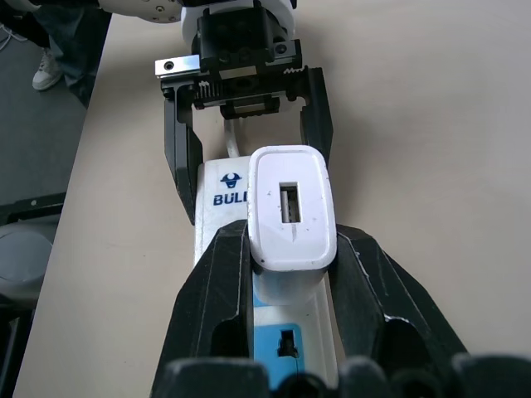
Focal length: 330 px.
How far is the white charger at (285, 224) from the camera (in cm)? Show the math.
True span ≈ 2.3 cm
Opposite edges: (248, 228), (334, 219)
Span in pixels = √((334 - 248)² + (228 - 219)²) = 86 px
Distance = focal length · true span / span in pixels = 330 · 2.3 / 86 = 8.8 cm
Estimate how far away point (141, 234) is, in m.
0.192
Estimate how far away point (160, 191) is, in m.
0.204
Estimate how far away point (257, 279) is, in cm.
9.3
